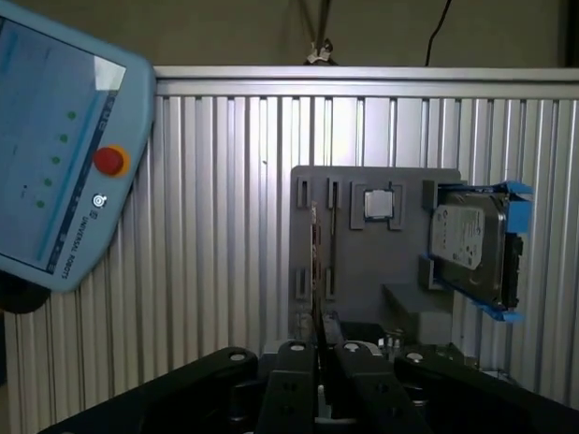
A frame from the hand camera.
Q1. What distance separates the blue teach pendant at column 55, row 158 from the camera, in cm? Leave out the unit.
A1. 43

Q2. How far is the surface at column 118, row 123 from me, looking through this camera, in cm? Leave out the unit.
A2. 42

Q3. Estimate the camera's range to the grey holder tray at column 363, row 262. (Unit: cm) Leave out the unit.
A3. 46

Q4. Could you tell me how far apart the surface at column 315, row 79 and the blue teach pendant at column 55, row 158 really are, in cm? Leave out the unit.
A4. 32

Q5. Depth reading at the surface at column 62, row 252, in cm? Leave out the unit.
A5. 43

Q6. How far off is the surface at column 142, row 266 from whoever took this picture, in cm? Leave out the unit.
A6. 47

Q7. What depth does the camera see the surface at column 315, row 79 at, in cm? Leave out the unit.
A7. 45

